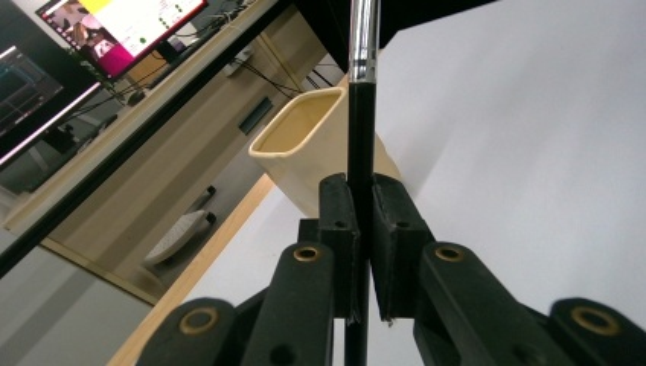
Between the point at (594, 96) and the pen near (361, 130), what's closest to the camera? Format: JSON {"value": "pen near (361, 130)"}
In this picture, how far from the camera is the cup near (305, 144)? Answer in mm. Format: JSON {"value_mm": 235}
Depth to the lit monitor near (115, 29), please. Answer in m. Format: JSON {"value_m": 1.482}
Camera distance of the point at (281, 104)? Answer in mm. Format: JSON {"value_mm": 1676}
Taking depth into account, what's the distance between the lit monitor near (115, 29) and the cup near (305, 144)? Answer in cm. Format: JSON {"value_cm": 169.2}
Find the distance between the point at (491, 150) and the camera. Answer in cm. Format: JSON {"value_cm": 27.9}
